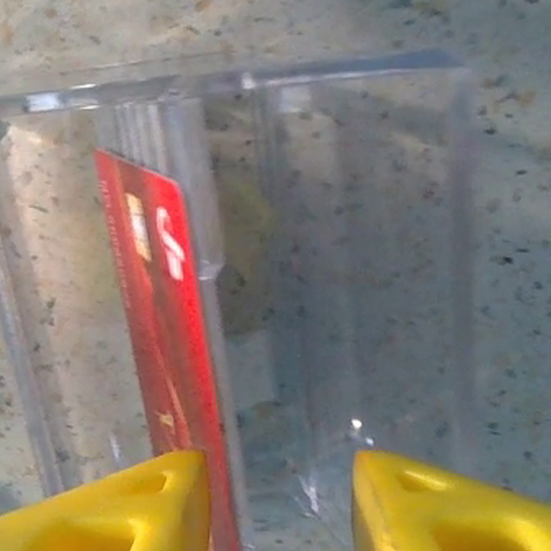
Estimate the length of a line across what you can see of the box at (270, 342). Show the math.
Physical span ≈ 10.8 cm
Opposite edges: (8, 352), (471, 336)
Apparent span = √((471 - 8)² + (352 - 336)²) = 463 px
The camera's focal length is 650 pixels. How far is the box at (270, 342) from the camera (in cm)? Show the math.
Depth = focal length × physical span / apparent span = 650 × 10.8 / 463 = 15.2 cm
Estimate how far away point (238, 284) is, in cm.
14.6
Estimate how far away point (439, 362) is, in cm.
15.6
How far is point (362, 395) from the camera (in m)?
0.157
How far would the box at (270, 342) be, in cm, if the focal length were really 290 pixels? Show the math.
Depth = focal length × physical span / apparent span = 290 × 10.8 / 463 = 6.8 cm
